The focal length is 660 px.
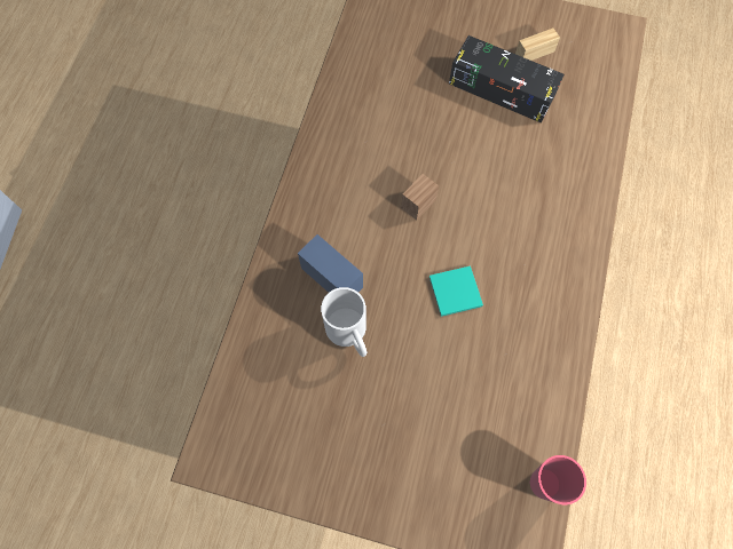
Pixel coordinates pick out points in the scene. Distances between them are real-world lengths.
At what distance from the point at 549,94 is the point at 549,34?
0.522ft

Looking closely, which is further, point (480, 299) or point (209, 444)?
point (480, 299)

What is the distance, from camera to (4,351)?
6.000 ft

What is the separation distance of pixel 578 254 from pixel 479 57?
0.408m

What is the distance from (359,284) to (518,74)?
0.494m

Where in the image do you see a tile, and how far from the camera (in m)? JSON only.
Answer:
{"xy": [456, 291], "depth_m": 1.117}

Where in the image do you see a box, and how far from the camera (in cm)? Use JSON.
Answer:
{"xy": [505, 78], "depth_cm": 120.3}

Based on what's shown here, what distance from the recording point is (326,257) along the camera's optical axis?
1.074 meters

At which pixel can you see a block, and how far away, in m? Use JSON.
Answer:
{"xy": [419, 197], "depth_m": 1.131}

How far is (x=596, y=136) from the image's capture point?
123.6 centimetres

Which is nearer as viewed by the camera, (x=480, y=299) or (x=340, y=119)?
(x=480, y=299)

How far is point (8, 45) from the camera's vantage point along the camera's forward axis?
7.228 feet

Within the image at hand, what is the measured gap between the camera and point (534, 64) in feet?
3.983

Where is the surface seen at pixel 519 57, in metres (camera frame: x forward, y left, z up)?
(1.220, -0.284, 0.403)

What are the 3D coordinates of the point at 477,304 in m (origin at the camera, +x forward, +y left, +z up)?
(1.108, -0.186, -0.051)

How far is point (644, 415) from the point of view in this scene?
1.762 m

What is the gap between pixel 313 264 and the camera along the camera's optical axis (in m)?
1.069

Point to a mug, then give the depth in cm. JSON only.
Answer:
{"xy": [345, 315], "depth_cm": 110.8}

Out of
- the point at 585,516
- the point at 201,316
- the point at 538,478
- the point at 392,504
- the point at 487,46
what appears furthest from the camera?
the point at 201,316

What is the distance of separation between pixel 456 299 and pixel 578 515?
89.1 centimetres

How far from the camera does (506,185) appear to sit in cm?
119.9
